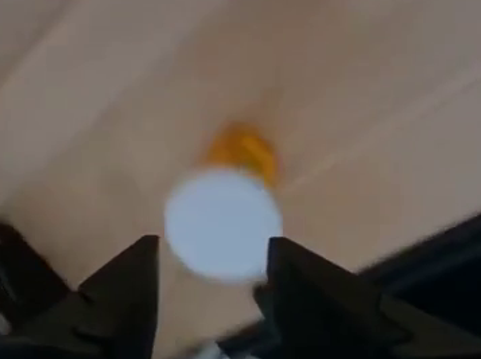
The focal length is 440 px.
Width across the white cap @ (222, 222), please.
(A) 101 mm
(B) 47 mm
Answer: (B)
